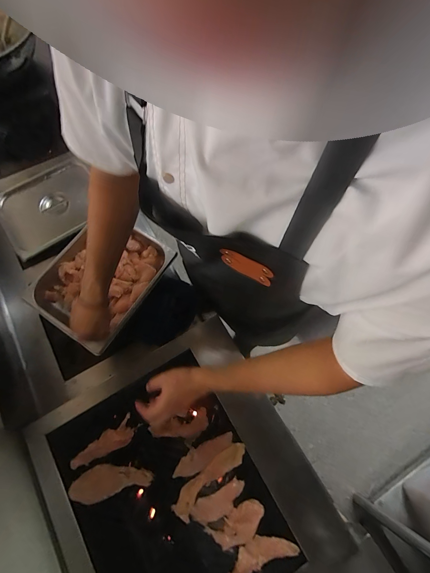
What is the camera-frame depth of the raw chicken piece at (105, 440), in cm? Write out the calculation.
Edges: (74, 469), (130, 426)
True span across the view ≈ 15.3 cm
Span in pixels = √((130 - 74)² + (469 - 426)²) = 71 px
Focal length ≈ 270 px
Distance = focal length × true span / span in pixels = 270 × 15.3 / 71 = 58.2 cm
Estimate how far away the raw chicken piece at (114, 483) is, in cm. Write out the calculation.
Edges: (69, 498), (151, 472)
True span across the view ≈ 17.9 cm
Span in pixels = √((151 - 69)² + (498 - 472)²) = 86 px
Distance = focal length × true span / span in pixels = 270 × 17.9 / 86 = 56.2 cm
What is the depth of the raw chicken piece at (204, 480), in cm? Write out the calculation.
Edges: (241, 443), (176, 515)
True span across the view ≈ 20.5 cm
Span in pixels = √((241 - 176)² + (515 - 443)²) = 97 px
Distance = focal length × true span / span in pixels = 270 × 20.5 / 97 = 57.1 cm
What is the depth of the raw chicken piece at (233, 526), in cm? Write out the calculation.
Edges: (216, 542), (264, 508)
True span across the view ≈ 11.8 cm
Span in pixels = √((264 - 216)² + (542 - 508)²) = 59 px
Distance = focal length × true span / span in pixels = 270 × 11.8 / 59 = 54.0 cm
